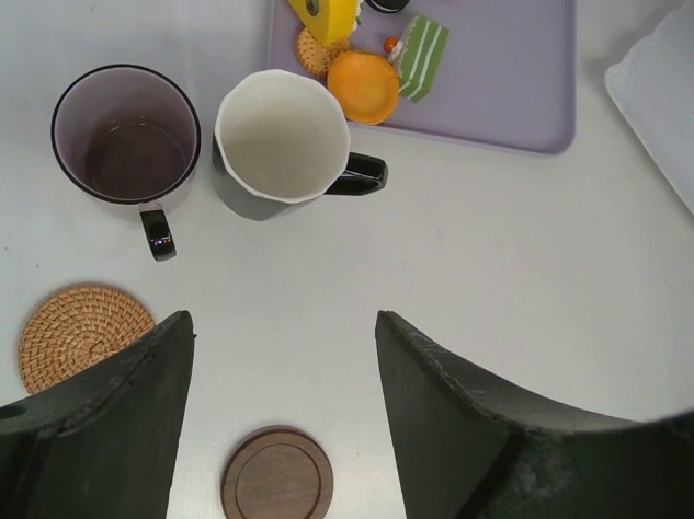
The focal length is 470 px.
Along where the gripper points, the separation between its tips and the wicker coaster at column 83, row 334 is 0.101m.
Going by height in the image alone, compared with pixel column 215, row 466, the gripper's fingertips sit higher.
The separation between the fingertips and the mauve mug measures 0.272m.
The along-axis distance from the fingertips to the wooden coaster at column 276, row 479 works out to 0.024m.
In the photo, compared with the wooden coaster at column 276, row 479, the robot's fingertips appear higher.
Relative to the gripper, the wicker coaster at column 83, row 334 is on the left.
